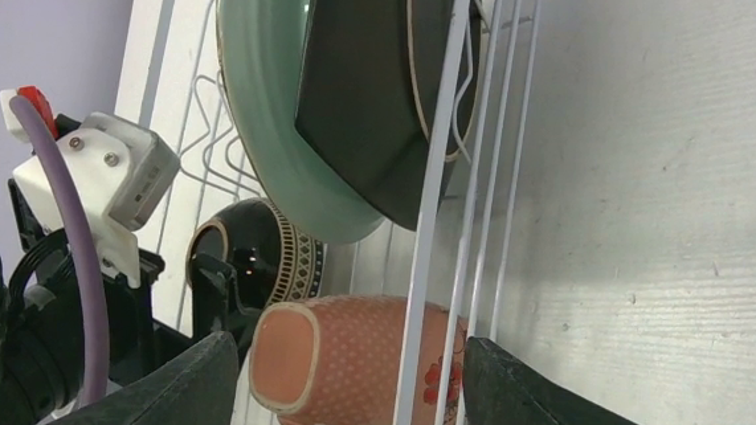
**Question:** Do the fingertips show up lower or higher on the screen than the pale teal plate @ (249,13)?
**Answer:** lower

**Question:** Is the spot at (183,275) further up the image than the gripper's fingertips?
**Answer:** yes

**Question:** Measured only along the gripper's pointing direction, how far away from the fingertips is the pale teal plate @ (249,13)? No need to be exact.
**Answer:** around 14 centimetres

